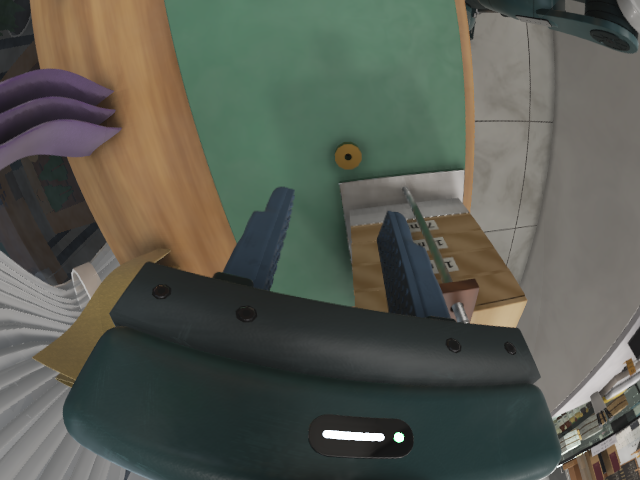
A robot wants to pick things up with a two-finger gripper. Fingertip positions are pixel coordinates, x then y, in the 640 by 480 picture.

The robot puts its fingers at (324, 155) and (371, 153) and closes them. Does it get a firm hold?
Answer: Yes

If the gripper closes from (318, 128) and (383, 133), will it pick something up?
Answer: No

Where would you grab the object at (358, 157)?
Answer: [[326, 155], [369, 150]]

